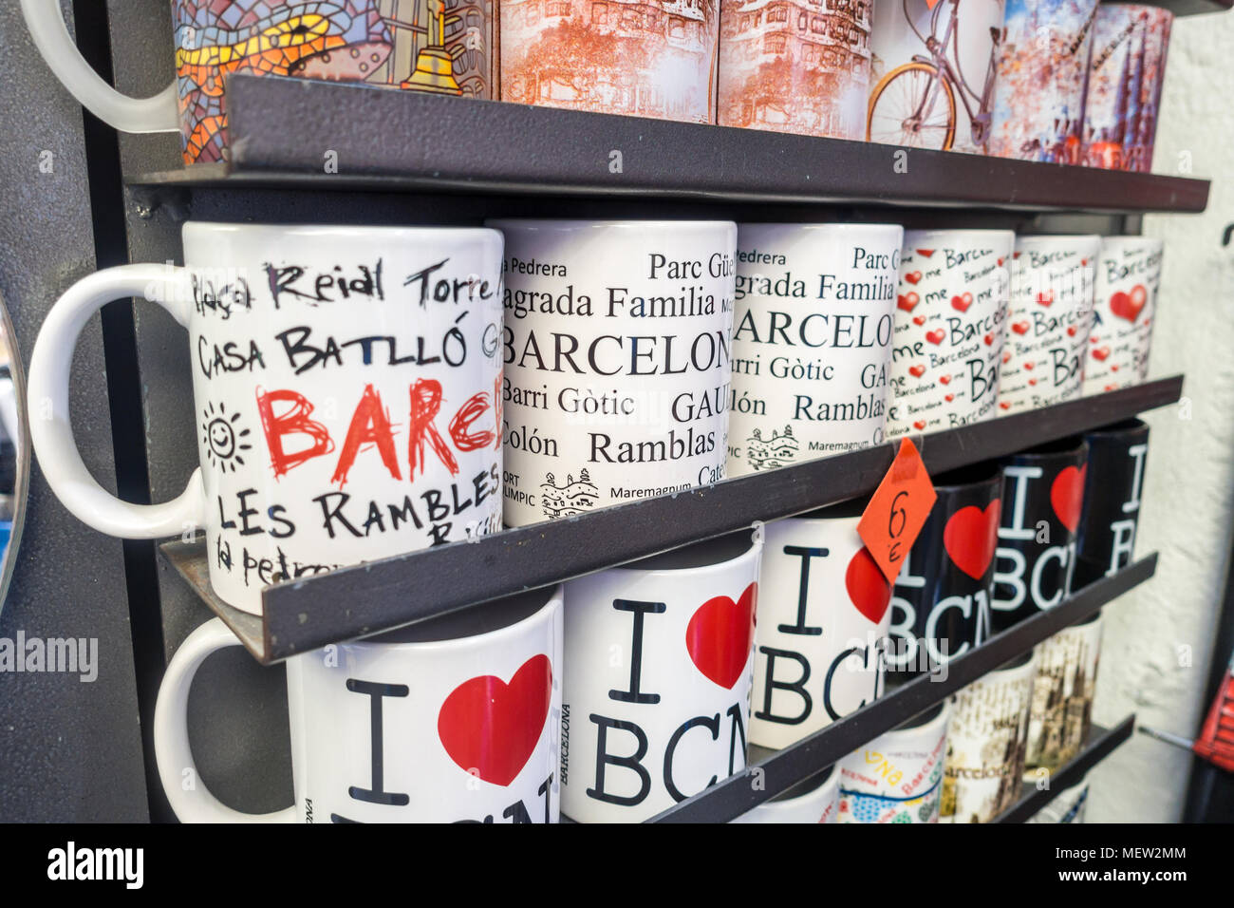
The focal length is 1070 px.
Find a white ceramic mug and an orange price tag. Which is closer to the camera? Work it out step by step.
White ceramic mug: pixel (307, 397), depth: about 29.7 cm
Orange price tag: pixel (897, 510), depth: about 43.9 cm
Depths: 29.7 < 43.9
Closer: white ceramic mug
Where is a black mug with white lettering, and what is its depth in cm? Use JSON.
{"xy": [946, 574], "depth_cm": 48.3}
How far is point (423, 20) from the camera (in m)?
0.297
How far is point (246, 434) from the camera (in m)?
0.305
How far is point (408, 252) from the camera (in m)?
0.297
